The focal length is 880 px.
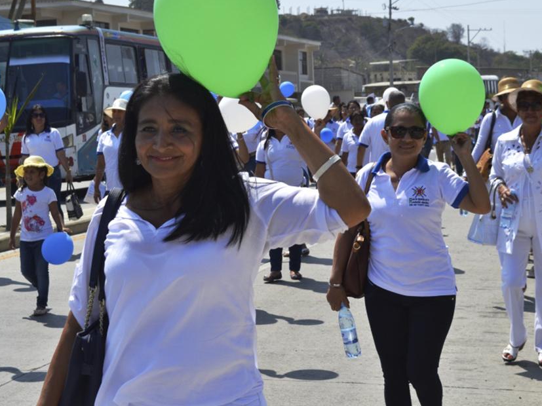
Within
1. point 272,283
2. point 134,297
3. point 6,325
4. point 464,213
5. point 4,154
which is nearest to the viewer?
point 134,297

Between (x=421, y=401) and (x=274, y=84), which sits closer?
(x=274, y=84)

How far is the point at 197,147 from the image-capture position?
2649mm

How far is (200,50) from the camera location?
8.36 feet

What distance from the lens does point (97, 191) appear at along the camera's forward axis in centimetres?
1149

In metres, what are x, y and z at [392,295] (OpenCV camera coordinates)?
(0.61, 0.46, 4.40)

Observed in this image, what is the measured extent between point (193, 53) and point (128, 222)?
534 millimetres

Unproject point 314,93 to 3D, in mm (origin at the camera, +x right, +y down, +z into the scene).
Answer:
(646, -1630, 13117)

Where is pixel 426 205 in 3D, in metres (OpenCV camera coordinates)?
(0.80, 0.02, 4.49)

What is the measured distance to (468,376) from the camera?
5975mm

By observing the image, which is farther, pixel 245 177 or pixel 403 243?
pixel 403 243

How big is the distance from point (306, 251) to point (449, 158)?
45.1ft

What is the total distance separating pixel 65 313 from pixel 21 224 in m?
0.92

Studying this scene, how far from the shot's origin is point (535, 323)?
20.2ft

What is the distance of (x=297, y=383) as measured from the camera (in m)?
5.90

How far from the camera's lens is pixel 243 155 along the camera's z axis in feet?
36.0

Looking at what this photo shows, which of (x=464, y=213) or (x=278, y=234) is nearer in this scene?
(x=278, y=234)

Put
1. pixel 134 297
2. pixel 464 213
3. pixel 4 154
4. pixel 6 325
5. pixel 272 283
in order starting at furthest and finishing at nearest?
1. pixel 4 154
2. pixel 272 283
3. pixel 6 325
4. pixel 464 213
5. pixel 134 297

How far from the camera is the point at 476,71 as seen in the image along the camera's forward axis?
4627 millimetres

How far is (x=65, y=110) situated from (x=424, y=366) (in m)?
15.8

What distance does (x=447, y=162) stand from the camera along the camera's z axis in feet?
81.3

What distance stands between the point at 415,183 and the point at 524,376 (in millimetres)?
2128

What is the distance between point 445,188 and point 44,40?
52.3 ft
